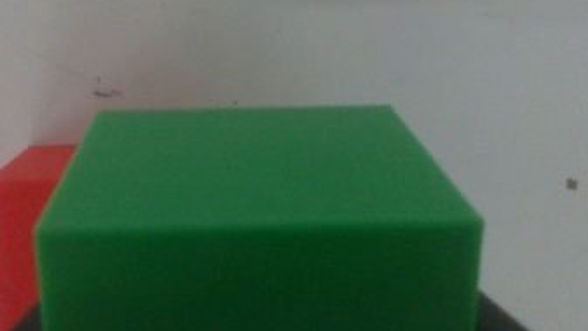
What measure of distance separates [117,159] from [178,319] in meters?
0.03

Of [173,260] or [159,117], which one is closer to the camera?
[173,260]

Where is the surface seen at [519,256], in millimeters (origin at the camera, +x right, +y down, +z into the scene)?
(64, 26, 230)

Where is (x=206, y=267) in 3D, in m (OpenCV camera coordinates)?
(-0.010, 0.012, 0.095)

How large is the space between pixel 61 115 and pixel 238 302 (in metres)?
0.13

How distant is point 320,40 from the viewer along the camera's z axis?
0.21 m

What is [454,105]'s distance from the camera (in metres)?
0.22

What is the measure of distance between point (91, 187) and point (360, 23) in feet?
0.40

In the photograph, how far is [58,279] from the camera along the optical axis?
93mm

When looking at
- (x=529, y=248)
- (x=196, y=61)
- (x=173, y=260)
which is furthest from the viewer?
(x=529, y=248)

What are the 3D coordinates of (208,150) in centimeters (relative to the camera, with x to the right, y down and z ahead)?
(-1.4, -0.2, 12.6)

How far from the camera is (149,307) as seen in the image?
95mm

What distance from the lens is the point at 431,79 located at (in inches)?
8.55

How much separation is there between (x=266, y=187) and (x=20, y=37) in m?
0.12

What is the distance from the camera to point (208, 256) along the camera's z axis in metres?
0.09

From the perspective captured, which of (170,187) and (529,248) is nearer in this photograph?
(170,187)

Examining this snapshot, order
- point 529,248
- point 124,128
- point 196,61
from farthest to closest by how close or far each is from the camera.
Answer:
1. point 529,248
2. point 196,61
3. point 124,128

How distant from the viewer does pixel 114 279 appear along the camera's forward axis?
94 mm

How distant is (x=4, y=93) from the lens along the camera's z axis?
203 millimetres

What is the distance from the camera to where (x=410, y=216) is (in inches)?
3.78

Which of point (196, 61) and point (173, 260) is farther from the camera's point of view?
point (196, 61)

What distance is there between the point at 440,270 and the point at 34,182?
0.336 ft
